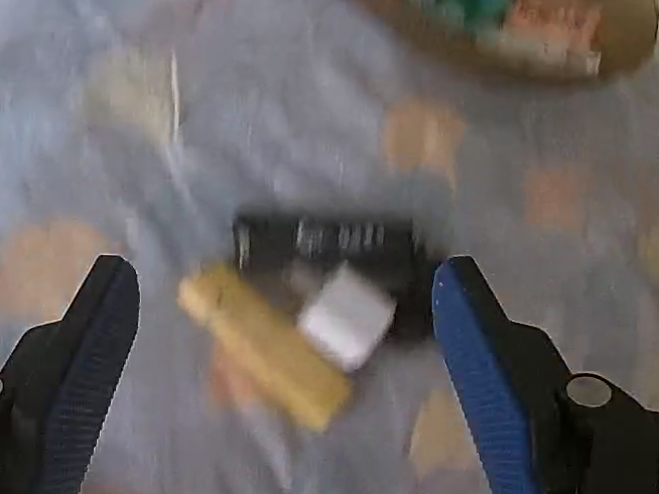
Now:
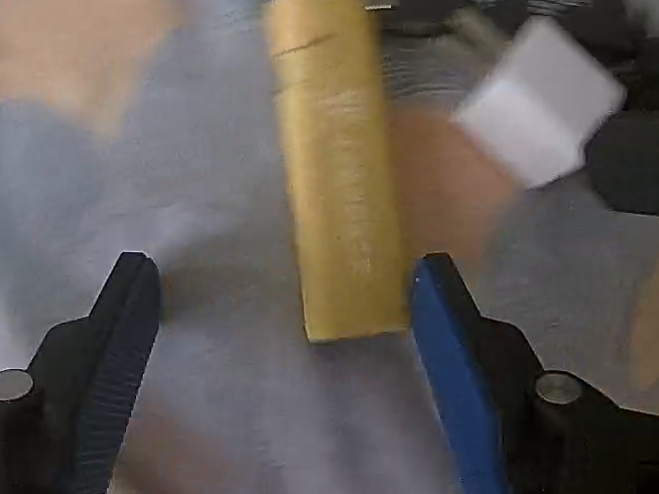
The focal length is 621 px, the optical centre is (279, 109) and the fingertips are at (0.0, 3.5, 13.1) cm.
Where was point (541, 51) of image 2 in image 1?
[342, 286]
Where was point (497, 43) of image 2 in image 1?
[313, 285]
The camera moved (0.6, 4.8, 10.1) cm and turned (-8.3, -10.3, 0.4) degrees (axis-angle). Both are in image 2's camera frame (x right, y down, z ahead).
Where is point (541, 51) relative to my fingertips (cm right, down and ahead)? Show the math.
In image 1: (342, 286)
Lens distortion: too large to triangulate
Depth ≈ 13.2 cm
Right of the camera ≈ 6.0 cm
Down from the camera ≈ -1.3 cm
Offset = (right, down, depth) - fingertips = (6.0, -1.3, 13.2) - (0.0, 3.5, 13.1) = (6.0, -4.8, 0.1) cm
Is that point where the fingertips would close? no
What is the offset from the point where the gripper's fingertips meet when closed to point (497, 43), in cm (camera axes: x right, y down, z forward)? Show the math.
In image 1: (313, 285)
Lens distortion: small
Without the rotation = (313, 285) rotated by (8.3, 10.3, -0.4) degrees = (426, 193)
Parallax in y = 193 - 43 = 150 px
Pixels from centre = 193 - 109 = 84 px
Depth = (focal length · move down - pixels from centre · move ahead) / parallax = (621 · 4.8 - 84 · 10.1) / 150 = (2980.8 - 848.4) / 150 = 2132.4 / 150 = 14.2 cm
Right of the camera ≈ 5.2 cm
Down from the camera ≈ -1.6 cm
Offset = (right, down, depth) - fingertips = (5.2, -1.6, 14.2) - (0.0, 3.5, 13.1) = (5.2, -5.1, 1.1) cm
Is that point where the fingertips would close? no
